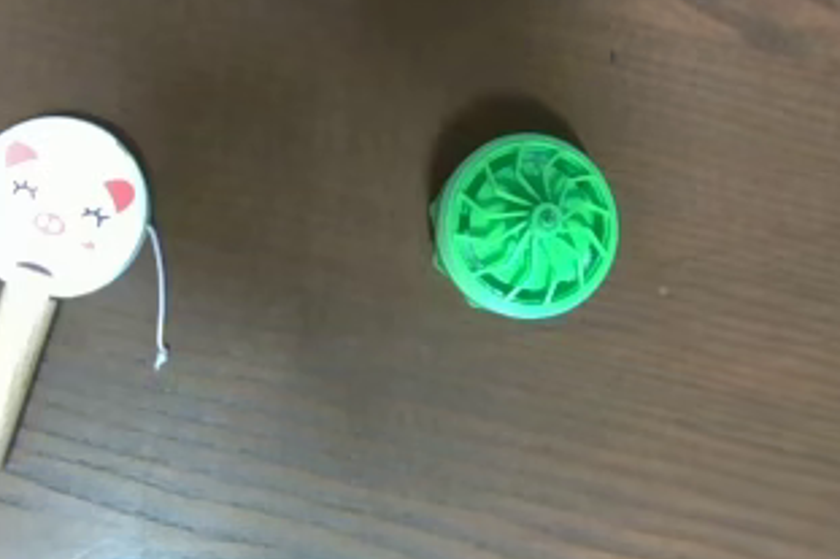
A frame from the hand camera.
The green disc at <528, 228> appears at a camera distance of 9.5 inches.
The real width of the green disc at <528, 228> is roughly 2.0 inches.
